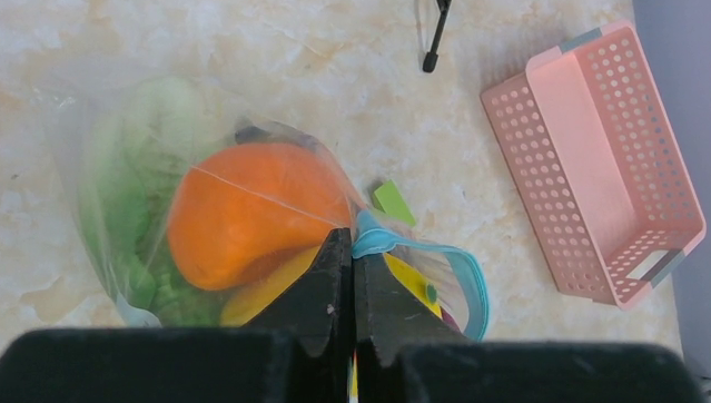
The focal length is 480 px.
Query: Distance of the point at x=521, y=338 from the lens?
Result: 56.8 cm from the camera.
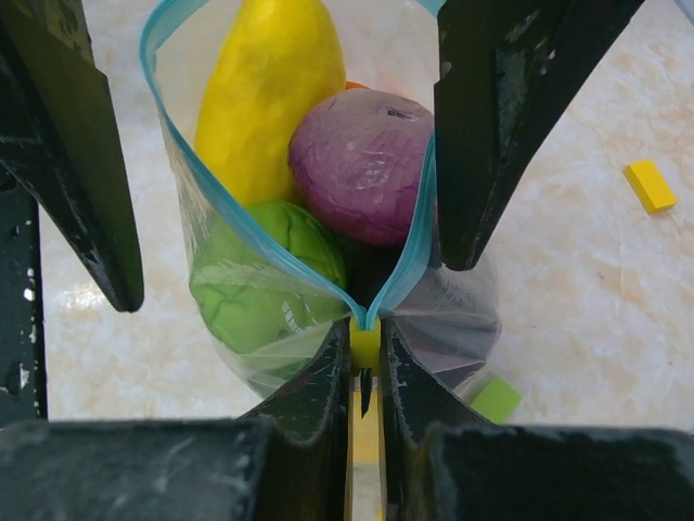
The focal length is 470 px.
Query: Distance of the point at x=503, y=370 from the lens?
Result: 35.3 cm from the camera.
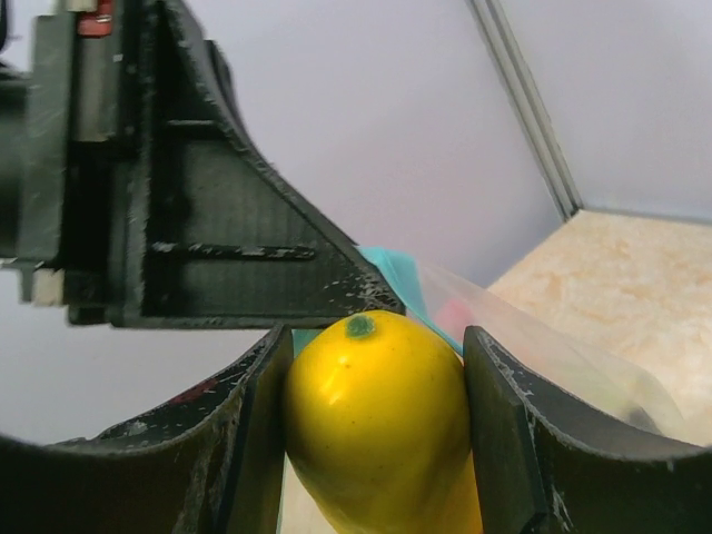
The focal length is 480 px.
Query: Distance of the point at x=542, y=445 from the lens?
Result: 6.8 cm from the camera.
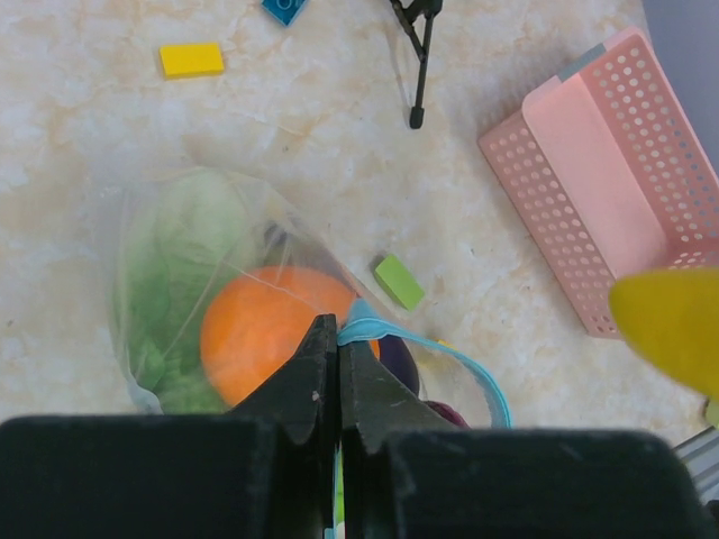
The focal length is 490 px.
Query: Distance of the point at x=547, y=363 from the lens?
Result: 55.2 cm from the camera.
